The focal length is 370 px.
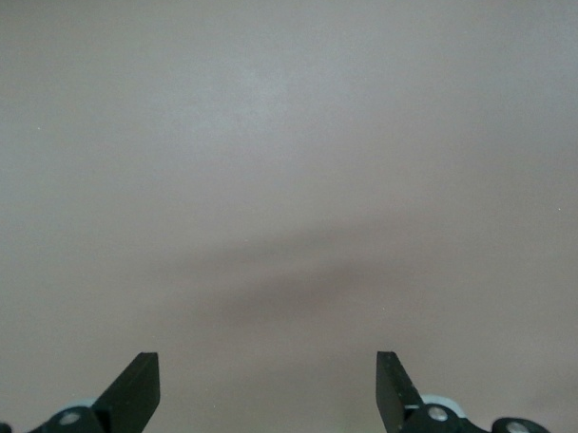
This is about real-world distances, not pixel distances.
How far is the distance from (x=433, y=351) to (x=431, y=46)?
1.680 feet

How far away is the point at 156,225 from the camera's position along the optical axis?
58.7 centimetres

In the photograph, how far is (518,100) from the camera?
0.578m

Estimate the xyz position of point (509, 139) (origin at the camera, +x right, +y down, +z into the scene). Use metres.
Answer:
(0.355, -0.125, 0.588)

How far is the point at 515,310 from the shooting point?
0.643 meters

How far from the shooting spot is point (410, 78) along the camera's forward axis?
56.5cm

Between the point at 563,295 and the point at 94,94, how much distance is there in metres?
0.845

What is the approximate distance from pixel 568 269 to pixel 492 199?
194 mm

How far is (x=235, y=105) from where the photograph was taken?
1.837 feet

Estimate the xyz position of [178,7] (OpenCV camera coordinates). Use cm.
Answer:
(-16.0, -30.3, 53.2)

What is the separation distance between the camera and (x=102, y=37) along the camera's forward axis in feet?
1.753

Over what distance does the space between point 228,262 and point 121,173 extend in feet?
0.713

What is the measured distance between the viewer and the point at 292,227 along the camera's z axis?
0.597 metres

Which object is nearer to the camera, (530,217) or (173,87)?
(173,87)

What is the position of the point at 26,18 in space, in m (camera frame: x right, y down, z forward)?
(-0.374, -0.282, 0.525)

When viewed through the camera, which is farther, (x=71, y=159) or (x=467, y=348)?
(x=467, y=348)

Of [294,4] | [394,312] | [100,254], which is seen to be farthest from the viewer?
[394,312]

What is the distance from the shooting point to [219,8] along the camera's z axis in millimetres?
534

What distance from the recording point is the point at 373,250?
0.611m

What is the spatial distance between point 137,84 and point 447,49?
1.548 ft

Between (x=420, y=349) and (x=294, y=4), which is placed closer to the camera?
(x=294, y=4)

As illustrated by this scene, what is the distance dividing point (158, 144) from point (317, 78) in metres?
0.262

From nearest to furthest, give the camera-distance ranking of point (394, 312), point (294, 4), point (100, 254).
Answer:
point (294, 4)
point (100, 254)
point (394, 312)
